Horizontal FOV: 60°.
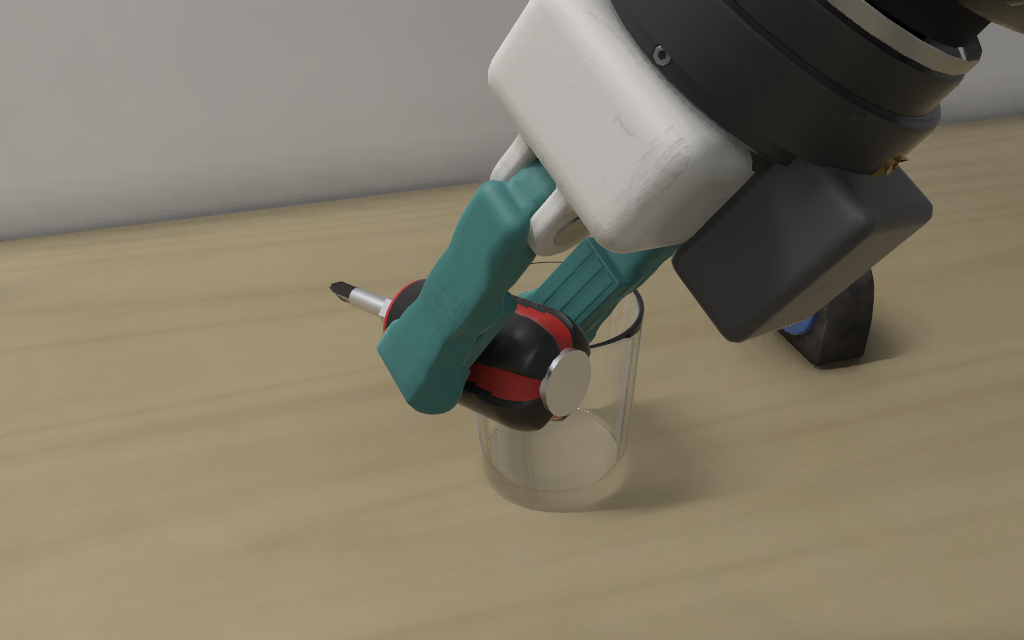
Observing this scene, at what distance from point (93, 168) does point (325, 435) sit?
34.5cm

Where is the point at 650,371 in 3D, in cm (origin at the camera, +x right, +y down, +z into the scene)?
(8.0, 3.0, 50.7)

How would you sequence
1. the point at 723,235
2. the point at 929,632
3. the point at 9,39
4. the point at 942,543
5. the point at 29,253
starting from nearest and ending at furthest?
the point at 723,235 → the point at 929,632 → the point at 942,543 → the point at 9,39 → the point at 29,253

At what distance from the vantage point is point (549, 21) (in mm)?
154

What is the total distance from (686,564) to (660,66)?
282 mm

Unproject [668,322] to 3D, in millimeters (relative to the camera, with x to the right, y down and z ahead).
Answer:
(98, 2, 553)

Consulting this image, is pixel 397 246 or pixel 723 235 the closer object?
pixel 723 235

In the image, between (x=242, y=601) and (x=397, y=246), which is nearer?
(x=242, y=601)

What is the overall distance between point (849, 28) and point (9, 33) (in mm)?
636

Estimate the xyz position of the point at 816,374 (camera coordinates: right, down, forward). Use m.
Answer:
(0.173, 0.031, 0.501)

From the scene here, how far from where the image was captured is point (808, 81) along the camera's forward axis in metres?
0.135

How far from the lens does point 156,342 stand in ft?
1.784

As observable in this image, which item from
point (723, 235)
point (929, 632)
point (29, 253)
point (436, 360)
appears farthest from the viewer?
point (29, 253)

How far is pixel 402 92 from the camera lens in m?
0.700

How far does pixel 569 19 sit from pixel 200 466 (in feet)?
1.173

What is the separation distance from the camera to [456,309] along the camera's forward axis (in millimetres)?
188

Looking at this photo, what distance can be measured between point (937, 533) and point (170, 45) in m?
0.579

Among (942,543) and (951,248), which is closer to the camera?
(942,543)

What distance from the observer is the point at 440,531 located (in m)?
0.400

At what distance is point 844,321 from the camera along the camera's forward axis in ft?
1.612

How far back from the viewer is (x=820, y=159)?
14.5cm

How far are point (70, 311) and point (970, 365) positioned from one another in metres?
0.558

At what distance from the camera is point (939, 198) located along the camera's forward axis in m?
0.709
